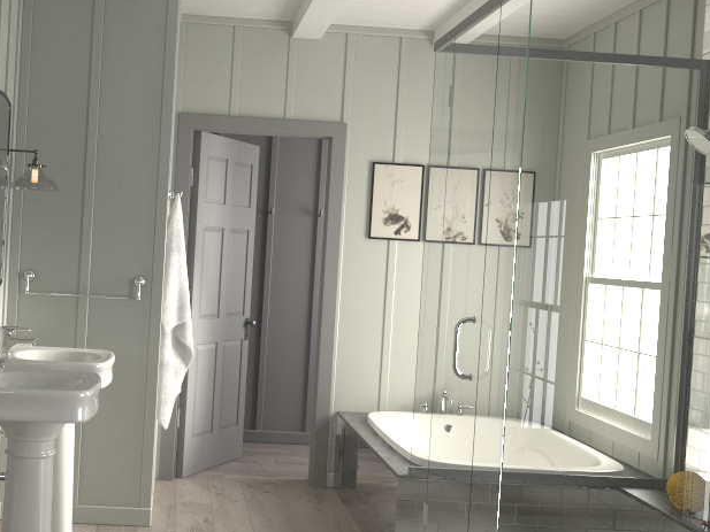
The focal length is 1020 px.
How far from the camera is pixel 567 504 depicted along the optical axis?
338cm

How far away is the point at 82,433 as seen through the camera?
4915mm

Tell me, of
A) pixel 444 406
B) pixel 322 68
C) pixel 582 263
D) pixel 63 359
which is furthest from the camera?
pixel 322 68

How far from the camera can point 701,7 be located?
11.2ft

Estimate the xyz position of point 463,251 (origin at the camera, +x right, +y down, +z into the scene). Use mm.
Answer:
(401, -56, 3915)

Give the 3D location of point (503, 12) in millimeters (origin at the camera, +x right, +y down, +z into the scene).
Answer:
(505, -875, 3601)

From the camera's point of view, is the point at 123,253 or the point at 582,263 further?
the point at 123,253

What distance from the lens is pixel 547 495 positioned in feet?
11.1

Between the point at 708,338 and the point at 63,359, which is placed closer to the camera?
the point at 708,338

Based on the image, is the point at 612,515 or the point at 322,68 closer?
the point at 612,515

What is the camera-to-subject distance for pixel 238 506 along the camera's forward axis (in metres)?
5.53

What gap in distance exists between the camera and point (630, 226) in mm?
3398

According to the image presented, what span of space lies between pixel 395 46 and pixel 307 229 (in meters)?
1.73

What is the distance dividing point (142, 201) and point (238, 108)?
1.30m

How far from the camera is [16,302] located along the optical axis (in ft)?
15.8

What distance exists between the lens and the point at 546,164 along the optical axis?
11.0 feet

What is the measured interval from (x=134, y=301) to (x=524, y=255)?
90.2 inches

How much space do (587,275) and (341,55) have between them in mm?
3147

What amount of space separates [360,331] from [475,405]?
2568mm

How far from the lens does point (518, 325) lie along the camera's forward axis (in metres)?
3.34

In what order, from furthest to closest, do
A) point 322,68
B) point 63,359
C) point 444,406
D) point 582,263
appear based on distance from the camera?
1. point 322,68
2. point 63,359
3. point 444,406
4. point 582,263

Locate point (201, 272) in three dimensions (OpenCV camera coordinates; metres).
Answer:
(-0.93, 0.04, 6.15)

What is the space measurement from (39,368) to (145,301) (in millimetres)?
935
